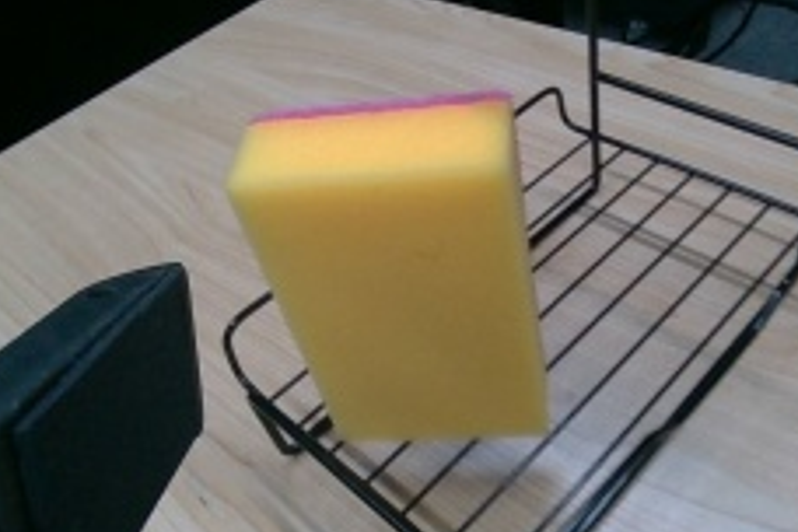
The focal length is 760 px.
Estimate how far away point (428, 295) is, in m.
0.198
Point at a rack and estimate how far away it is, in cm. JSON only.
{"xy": [677, 250], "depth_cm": 34.1}
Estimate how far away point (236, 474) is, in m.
0.295
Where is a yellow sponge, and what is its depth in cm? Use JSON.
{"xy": [372, 187], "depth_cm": 17.6}
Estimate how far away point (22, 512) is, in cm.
6.3
